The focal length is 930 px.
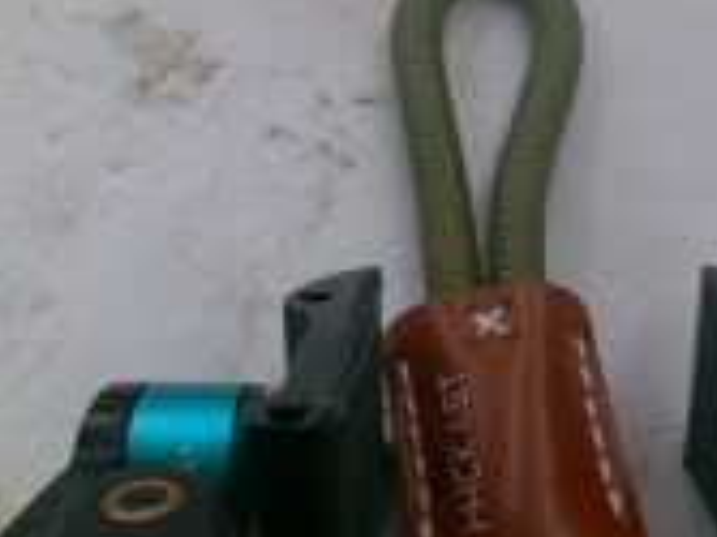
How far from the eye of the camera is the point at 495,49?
14.2 cm

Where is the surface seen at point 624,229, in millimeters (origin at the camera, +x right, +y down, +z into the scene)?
(36, -5, 124)

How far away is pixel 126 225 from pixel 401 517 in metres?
0.057

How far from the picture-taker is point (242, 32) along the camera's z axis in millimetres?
148

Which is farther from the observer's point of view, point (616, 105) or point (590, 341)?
point (616, 105)

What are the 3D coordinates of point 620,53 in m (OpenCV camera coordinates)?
(0.040, -0.033, 0.141)

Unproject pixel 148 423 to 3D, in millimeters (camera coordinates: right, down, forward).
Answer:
(-17, 13, 80)

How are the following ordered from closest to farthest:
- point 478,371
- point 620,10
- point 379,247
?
point 478,371 → point 379,247 → point 620,10

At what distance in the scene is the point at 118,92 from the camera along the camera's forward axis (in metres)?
0.143

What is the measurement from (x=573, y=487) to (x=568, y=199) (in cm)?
4.9

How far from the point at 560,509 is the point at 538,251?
1.44 inches

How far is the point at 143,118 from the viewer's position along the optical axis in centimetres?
13.9

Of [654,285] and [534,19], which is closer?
[654,285]

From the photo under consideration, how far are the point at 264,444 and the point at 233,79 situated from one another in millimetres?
82

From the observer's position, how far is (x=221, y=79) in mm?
143

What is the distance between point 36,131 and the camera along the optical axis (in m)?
0.140

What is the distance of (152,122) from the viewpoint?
5.47 inches

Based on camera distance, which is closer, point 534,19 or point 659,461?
point 659,461

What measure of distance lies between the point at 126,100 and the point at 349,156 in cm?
3.5

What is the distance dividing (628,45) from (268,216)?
62 millimetres

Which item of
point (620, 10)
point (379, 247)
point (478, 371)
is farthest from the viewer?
point (620, 10)

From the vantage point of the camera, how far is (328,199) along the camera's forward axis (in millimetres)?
129

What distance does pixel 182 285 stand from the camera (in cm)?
12.3
